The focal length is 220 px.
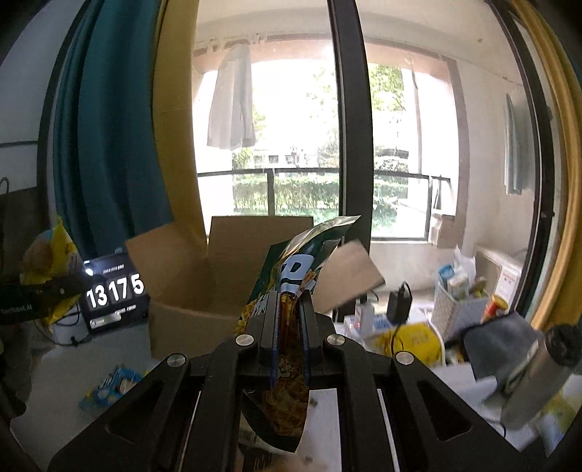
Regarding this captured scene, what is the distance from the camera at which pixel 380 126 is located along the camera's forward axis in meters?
1.817

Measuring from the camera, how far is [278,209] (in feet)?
6.612

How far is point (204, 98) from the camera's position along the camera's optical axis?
64.67 inches

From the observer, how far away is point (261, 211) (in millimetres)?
2027

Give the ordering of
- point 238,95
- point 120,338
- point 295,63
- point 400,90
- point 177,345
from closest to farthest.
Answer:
1. point 177,345
2. point 120,338
3. point 238,95
4. point 295,63
5. point 400,90

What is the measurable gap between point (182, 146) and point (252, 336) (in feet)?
1.544

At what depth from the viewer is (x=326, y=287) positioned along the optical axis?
36.3 centimetres

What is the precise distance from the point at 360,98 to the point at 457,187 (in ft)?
6.141

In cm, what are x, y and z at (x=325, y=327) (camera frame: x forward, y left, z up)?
(8.9, -1.5, -3.8)

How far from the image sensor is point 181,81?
0.353m

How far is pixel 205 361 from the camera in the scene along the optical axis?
67 millimetres

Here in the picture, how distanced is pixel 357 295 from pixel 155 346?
0.343 m

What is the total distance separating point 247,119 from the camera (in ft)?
3.543

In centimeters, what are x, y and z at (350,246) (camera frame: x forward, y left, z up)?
(45.7, -13.0, -1.9)

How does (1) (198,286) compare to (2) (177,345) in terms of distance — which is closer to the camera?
(2) (177,345)

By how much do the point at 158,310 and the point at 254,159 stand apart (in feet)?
5.881

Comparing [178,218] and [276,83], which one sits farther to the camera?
[276,83]
